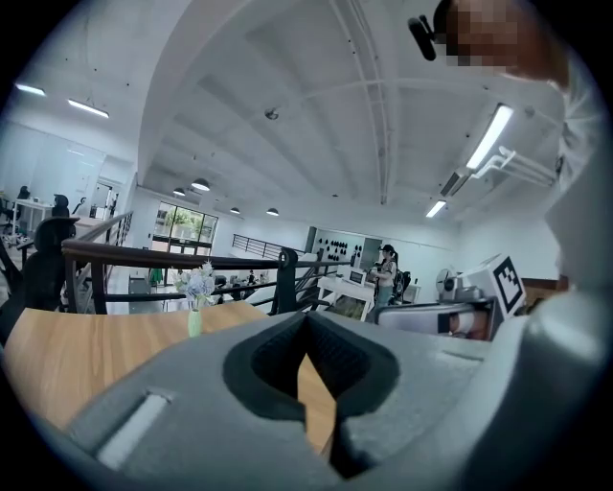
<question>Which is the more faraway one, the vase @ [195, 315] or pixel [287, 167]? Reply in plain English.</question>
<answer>The more distant is pixel [287, 167].</answer>
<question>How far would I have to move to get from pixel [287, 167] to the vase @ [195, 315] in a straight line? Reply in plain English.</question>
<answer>The distance is about 4.72 meters.</answer>
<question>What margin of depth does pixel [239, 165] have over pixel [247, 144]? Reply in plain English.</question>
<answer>Pixel [239, 165] is 0.97 meters farther back.</answer>
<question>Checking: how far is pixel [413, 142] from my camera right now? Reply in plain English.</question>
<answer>The depth is 1.99 meters.</answer>
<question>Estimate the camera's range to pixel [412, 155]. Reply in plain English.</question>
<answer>I'd estimate 2.33 meters.</answer>
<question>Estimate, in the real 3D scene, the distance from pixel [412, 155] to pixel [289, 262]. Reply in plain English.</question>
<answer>Best guess: 3.24 meters.</answer>
